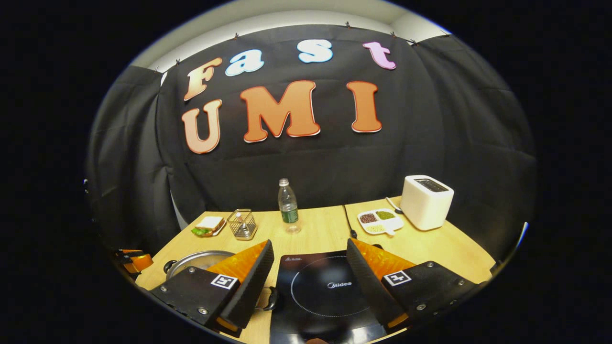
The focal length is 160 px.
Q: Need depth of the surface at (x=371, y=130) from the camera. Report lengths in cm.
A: 67.4
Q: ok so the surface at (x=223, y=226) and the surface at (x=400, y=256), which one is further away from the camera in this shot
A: surface at (x=223, y=226)
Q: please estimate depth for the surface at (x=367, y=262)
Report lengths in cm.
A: 9.5
